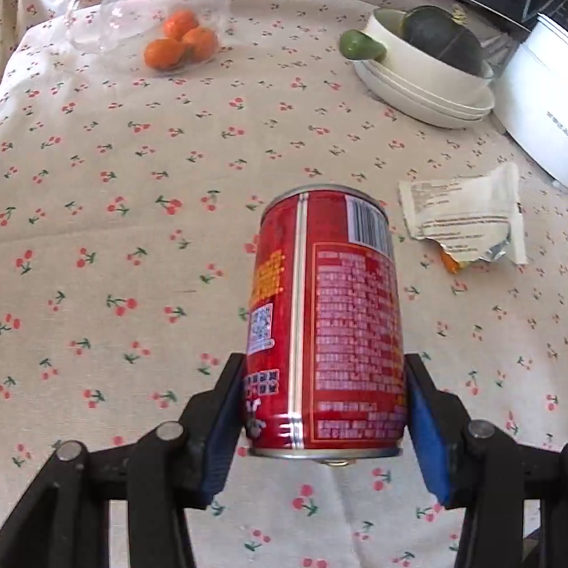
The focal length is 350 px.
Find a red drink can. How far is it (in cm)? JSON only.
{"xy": [333, 315], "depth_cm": 9.4}
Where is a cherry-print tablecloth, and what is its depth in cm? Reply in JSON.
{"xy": [109, 258], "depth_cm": 18.2}
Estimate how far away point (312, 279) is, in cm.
9.9
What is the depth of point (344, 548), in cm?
14.5
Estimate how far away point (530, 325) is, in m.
0.246
